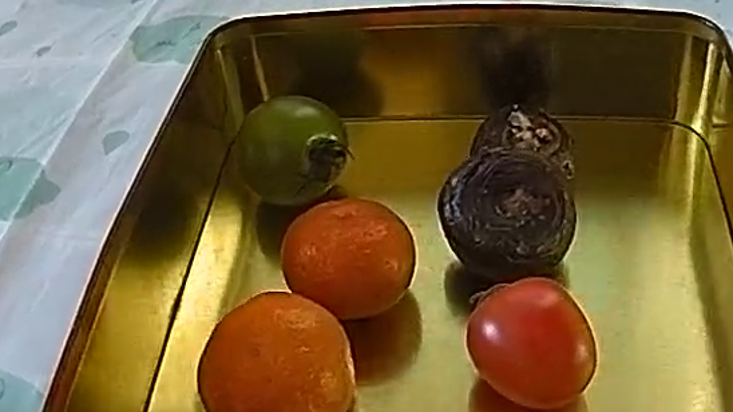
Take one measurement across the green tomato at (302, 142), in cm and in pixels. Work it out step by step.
True size ≈ 3.6 cm
Edges: (249, 186), (336, 114)
Apparent size = √((336 - 249)² + (186 - 114)²) = 113 px
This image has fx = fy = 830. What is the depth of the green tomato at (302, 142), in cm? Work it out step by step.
Distance from the camera = focal length · true size / apparent size = 830 · 3.6 / 113 = 26.4 cm
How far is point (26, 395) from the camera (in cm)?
23.7
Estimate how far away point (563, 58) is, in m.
0.270
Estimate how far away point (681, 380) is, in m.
0.221
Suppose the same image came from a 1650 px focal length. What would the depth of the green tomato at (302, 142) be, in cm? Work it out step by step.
Distance from the camera = focal length · true size / apparent size = 1650 · 3.6 / 113 = 52.6 cm
